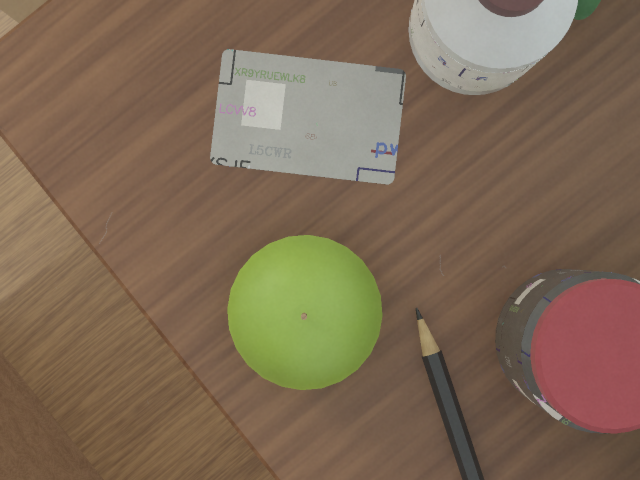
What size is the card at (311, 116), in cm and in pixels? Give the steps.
Real size ≈ 8.6 cm
Opposite edges: (216, 106), (399, 127)
Size in pixels = √((399 − 216)² + (127 − 106)²) = 184 px
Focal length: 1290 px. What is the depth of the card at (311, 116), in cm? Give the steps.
Depth = focal length × real size ÷ size in pixels = 1290 × 8.6 ÷ 184 = 60.3 cm
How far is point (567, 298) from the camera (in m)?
0.497
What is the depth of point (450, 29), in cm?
50.6
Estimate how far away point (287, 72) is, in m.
0.599
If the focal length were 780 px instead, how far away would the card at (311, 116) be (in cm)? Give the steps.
Depth = focal length × real size ÷ size in pixels = 780 × 8.6 ÷ 184 = 36.5 cm
